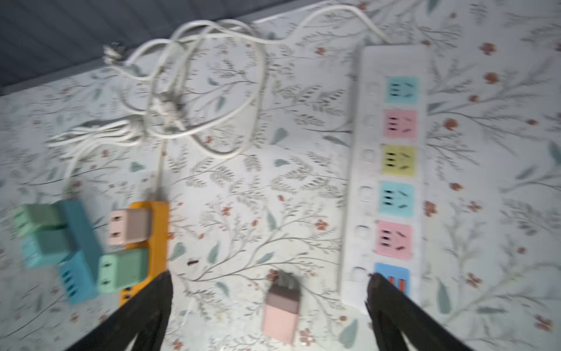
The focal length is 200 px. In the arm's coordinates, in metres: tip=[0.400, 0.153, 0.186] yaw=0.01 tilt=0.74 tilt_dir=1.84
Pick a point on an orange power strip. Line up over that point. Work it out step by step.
Orange power strip: at (156, 244)
Where the gripper would land: (298, 244)
Offset right in the image ≈ -0.201 m
Offset up in the image ≈ 0.000 m
Image right, in the arm's axes = (cos(yaw), sin(yaw)) = (cos(0.01), sin(0.01)) = (1.000, 0.010)
Image up, in the arm's axes = (-sin(yaw), cos(yaw)) = (-0.010, 1.000)
Move = offset right * image right + offset up * image up = -0.201 * (1.000, 0.010) + 0.000 * (-0.010, 1.000) = (-0.201, -0.002) m
New position = tip + move = (0.400, 0.153) + (-0.201, -0.002) = (0.199, 0.151) m
Distance to move = sqrt((-0.201)^2 + (-0.002)^2) = 0.201 m
Already lined up (within 0.02 m)? 0.201 >= 0.02, so no
